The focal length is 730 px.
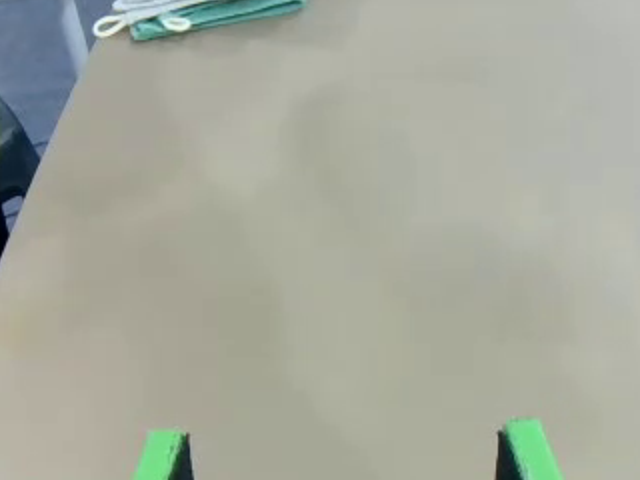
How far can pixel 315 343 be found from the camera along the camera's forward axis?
413 mm

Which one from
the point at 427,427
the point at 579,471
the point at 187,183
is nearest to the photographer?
the point at 579,471

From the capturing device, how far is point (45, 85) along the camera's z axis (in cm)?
225.2

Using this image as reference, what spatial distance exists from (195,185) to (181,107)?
10.1cm

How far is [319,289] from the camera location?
0.441m

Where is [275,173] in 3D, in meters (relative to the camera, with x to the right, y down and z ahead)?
(-0.032, -0.048, 0.517)

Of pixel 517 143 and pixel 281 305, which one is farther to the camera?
pixel 517 143

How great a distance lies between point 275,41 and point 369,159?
0.624ft

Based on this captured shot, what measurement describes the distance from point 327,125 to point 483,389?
0.831 feet

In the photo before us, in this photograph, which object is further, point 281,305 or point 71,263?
point 71,263

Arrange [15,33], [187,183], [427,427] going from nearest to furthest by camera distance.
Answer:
[427,427] < [187,183] < [15,33]

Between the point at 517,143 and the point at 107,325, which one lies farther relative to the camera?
the point at 517,143

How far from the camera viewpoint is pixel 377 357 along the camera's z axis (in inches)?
15.86

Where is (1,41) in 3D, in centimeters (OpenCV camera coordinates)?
(-121.0, -75.7, 250.6)

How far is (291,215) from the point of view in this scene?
1.600 ft

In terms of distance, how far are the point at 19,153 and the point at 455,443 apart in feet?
4.177

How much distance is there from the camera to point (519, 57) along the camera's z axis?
607 mm

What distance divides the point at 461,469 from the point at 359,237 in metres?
0.172

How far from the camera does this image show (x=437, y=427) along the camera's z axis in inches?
14.57

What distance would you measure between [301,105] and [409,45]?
0.416 feet

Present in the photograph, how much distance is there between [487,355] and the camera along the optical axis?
0.399 m

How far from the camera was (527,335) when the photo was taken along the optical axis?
40.6 cm

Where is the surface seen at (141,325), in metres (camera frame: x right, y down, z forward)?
(-0.109, 0.051, 0.430)
